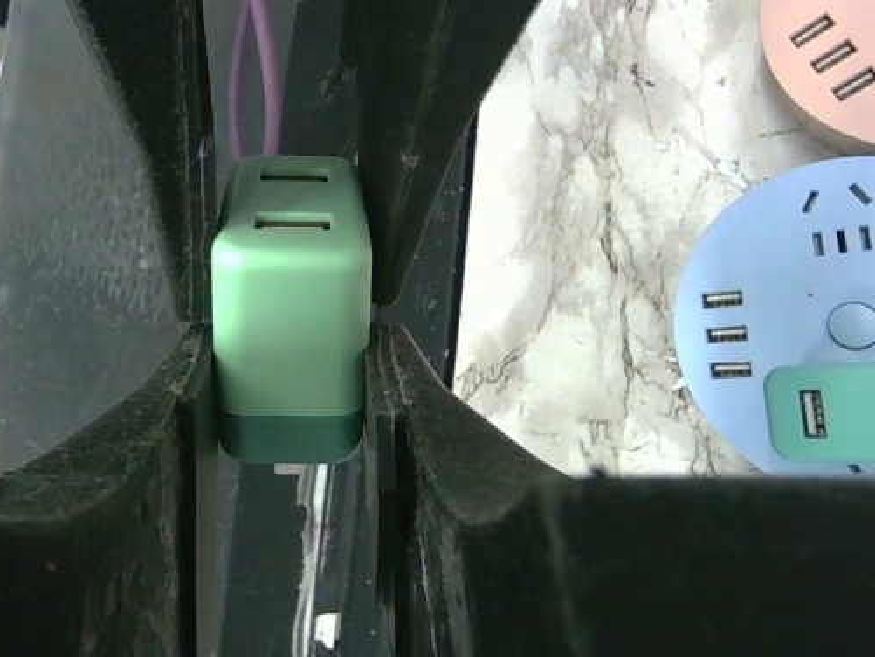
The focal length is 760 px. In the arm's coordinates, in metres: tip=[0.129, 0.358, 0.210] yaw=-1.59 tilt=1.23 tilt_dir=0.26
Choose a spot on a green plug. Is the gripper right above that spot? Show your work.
Green plug: pixel (867, 413)
Spot straight below the gripper: (623, 385)
Error right in the picture ~ 0.083 m
Error up in the picture ~ -0.014 m
Picture right, in the arm's axes = (cos(yaw), sin(yaw)) = (cos(-1.59), sin(-1.59)) = (-0.019, -1.000)
Picture up, in the arm's axes = (-sin(yaw), cos(yaw)) = (1.000, -0.019)
Move = error right * picture right + error up * picture up = 0.083 * (-0.019, -1.000) + (-0.014) * (1.000, -0.019) = (-0.016, -0.083) m
Target = tip + move = (0.129, 0.358) + (-0.016, -0.083) = (0.113, 0.275) m
Length of the move = sqrt((-0.016)**2 + (-0.083)**2) = 0.085 m
Lined up (within 0.02 m)? 0.085 >= 0.02, so no
